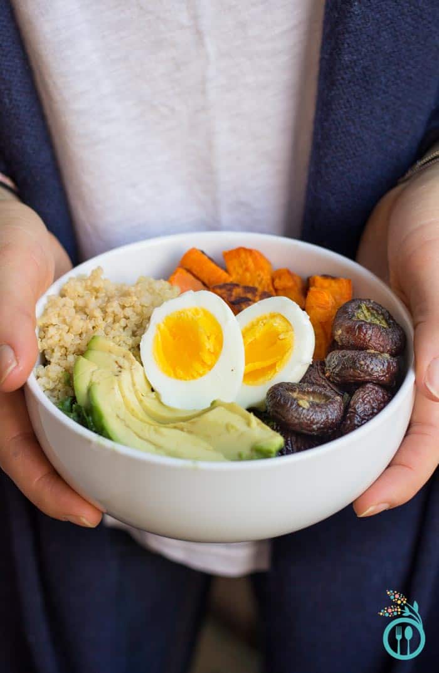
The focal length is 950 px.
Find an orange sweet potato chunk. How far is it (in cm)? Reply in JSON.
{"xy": [320, 318], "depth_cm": 45.1}
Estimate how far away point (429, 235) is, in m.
0.432
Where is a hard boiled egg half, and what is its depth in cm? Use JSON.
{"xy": [194, 351], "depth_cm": 42.9}
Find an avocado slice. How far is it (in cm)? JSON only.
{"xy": [160, 421], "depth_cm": 40.2}
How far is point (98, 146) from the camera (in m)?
0.488
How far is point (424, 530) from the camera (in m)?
0.487
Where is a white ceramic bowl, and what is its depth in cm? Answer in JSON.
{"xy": [225, 482], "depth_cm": 36.2}
